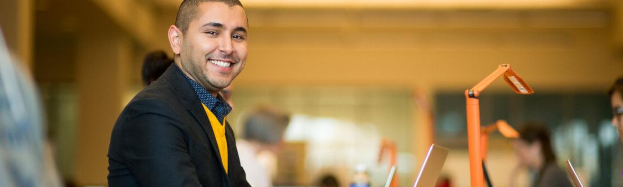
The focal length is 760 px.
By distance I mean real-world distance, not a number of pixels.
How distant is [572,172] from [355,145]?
42.9 ft

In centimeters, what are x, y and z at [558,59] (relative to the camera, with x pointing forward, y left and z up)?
(1440, -472, 64)

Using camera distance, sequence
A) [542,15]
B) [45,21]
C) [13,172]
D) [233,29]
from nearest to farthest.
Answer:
[13,172] < [233,29] < [45,21] < [542,15]

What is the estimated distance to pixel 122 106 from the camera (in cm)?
1214

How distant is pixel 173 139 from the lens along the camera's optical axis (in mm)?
1595

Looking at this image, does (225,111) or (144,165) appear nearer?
(144,165)

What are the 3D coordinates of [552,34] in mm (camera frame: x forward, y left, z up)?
(14606, -4656, 1136)

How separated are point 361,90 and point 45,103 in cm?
612

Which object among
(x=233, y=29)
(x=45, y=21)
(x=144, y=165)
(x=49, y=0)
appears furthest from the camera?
(x=45, y=21)

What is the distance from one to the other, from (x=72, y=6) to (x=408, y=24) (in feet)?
21.1

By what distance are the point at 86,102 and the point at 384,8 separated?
533 cm

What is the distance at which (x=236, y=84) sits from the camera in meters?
14.8

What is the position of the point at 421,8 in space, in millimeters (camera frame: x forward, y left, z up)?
(13537, -1966, 1516)

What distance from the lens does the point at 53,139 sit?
1533 cm

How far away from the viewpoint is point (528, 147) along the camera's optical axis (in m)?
4.70

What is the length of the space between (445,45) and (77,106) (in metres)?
6.83

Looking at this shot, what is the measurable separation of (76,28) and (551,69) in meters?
8.65

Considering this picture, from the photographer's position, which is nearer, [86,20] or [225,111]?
[225,111]

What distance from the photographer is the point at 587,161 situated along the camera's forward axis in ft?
49.2

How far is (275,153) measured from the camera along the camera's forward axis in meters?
4.21

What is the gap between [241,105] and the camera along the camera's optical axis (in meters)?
14.9

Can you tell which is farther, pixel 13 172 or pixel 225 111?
pixel 225 111

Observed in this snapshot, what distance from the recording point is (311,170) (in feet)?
48.5
